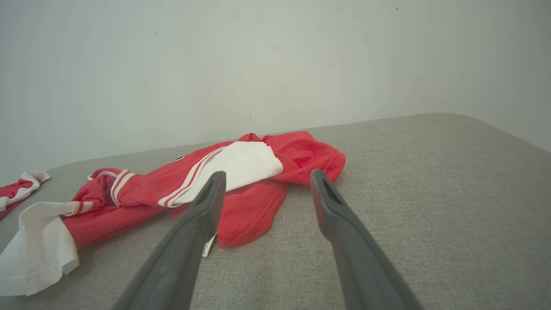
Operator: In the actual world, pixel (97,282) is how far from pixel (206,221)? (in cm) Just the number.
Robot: 20
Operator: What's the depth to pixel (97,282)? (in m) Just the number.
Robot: 0.19
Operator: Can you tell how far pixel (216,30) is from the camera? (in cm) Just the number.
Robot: 53
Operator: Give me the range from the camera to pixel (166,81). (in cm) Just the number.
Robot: 59
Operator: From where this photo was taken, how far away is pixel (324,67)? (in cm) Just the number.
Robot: 56
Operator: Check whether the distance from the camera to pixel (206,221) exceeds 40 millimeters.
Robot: Yes
